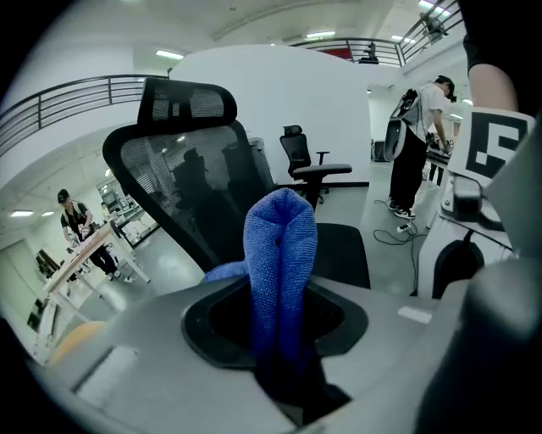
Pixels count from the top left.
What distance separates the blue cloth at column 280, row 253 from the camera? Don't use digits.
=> nine centimetres
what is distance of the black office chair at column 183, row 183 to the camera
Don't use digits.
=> thirty centimetres
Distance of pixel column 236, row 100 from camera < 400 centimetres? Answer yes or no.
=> yes
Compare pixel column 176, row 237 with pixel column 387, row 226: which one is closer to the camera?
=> pixel column 176, row 237
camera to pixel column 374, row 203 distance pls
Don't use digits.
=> one hundred fifty-five centimetres
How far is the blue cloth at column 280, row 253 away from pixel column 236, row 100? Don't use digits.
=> two hundred seventy-seven centimetres
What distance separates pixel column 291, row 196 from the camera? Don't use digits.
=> ten centimetres
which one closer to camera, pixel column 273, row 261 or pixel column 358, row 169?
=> pixel column 273, row 261
